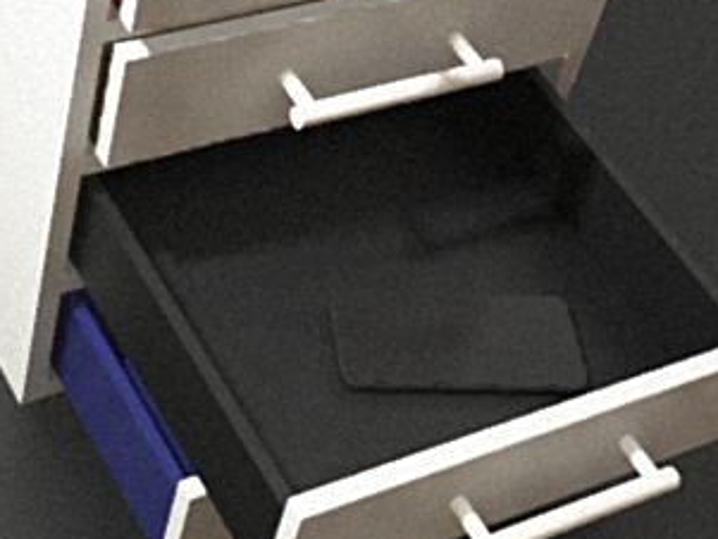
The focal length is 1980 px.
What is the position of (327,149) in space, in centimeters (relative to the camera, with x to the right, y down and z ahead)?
(-1.9, -7.3, 120.4)

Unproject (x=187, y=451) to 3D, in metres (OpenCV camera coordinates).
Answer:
(-0.089, 0.094, 1.026)

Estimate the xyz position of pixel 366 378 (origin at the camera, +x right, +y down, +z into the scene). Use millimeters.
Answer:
(4, 59, 1078)

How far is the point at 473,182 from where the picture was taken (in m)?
1.212

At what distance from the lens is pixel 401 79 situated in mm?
1098

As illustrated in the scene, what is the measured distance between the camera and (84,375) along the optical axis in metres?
1.127

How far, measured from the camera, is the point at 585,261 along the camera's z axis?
1.188 meters

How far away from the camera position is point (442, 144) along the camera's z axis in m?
1.229

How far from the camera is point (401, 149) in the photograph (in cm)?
121.8

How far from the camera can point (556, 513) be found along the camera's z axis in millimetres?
1001

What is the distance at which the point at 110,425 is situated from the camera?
1111 mm

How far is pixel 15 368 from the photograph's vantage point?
1157 mm
